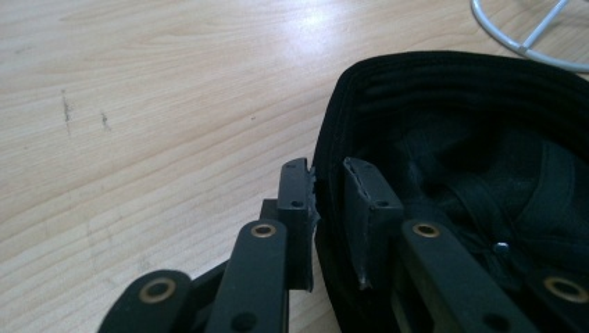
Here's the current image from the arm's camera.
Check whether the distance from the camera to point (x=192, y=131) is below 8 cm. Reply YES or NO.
NO
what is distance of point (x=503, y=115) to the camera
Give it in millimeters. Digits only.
179
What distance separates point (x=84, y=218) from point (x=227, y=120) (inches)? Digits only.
3.8
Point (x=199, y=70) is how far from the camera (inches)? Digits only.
8.4
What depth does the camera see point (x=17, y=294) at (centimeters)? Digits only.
13.9
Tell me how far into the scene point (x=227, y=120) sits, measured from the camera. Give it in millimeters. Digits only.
193
